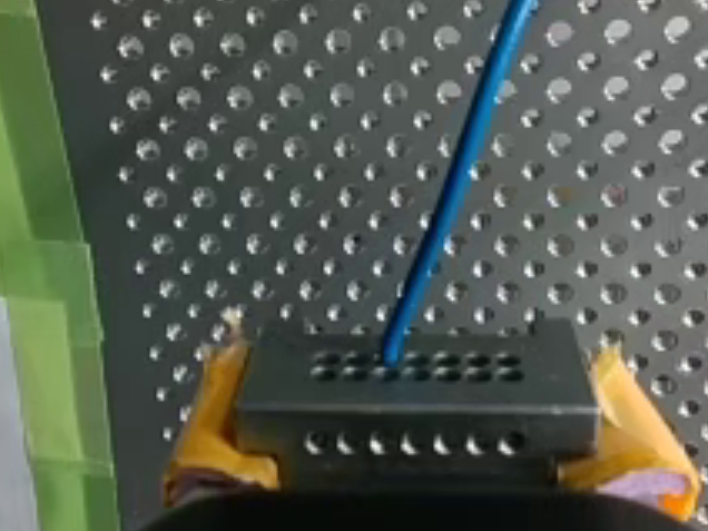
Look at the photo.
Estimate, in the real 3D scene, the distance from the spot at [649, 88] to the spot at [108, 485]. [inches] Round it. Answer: Around 12 inches
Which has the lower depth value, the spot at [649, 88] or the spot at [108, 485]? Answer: The spot at [649, 88]
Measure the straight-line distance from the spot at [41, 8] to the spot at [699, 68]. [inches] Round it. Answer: Around 10 inches
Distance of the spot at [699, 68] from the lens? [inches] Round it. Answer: Around 14 inches
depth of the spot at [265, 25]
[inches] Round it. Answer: Around 14 inches
